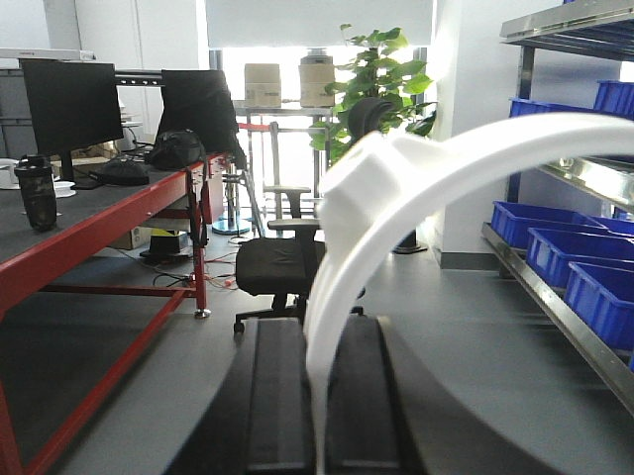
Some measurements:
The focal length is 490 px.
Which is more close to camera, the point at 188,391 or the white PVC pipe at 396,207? The white PVC pipe at 396,207
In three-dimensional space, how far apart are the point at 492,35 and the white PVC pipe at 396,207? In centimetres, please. 293.7 centimetres
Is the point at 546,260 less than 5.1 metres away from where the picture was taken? Yes
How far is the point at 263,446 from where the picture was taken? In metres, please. 0.073 metres
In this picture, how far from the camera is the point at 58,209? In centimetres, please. 159.0 centimetres
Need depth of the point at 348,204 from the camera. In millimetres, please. 95 millimetres
